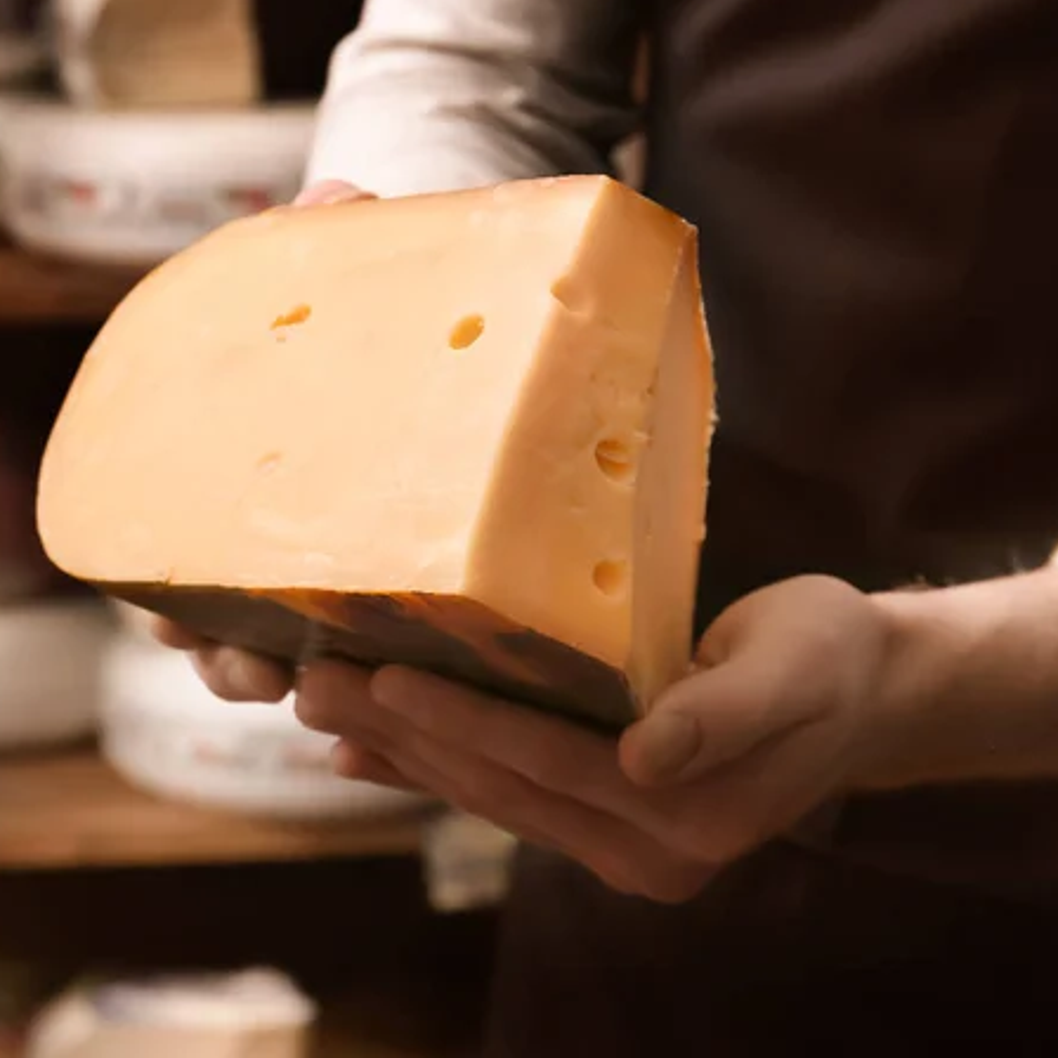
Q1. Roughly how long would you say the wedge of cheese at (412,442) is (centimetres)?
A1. 21.0

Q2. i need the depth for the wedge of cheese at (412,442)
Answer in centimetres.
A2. 93.9

